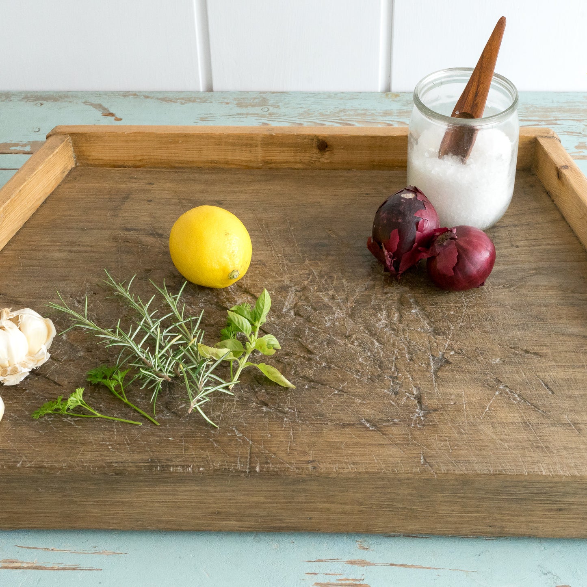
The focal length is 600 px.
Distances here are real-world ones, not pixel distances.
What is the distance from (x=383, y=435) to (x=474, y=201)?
307mm

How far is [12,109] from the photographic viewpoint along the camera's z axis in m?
1.17

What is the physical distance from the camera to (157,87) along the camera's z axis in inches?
50.3

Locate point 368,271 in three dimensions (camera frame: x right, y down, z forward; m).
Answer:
(0.08, -0.02, 0.67)

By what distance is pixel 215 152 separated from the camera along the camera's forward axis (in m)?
0.83

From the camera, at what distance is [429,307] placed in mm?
618

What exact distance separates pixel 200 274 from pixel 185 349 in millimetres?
101

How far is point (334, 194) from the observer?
780mm

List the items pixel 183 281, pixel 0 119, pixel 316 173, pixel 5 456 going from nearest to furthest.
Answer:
pixel 5 456, pixel 183 281, pixel 316 173, pixel 0 119

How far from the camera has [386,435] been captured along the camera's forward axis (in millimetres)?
497

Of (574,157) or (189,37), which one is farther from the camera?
(189,37)

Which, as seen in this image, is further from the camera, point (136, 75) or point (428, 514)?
point (136, 75)

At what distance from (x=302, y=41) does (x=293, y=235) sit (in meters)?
0.65

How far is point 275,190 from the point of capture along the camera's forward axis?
31.1 inches

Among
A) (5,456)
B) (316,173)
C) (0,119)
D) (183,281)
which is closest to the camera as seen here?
(5,456)

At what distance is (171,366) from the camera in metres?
0.53

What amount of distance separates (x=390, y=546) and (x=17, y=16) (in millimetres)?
1217

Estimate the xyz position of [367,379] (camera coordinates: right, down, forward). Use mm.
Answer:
(66, 77, 546)

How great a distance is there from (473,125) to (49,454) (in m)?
0.51

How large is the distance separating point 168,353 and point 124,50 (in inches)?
35.5

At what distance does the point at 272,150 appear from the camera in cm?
82

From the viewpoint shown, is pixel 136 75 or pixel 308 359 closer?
pixel 308 359

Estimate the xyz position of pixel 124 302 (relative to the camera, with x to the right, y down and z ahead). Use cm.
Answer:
(-18, 1, 63)
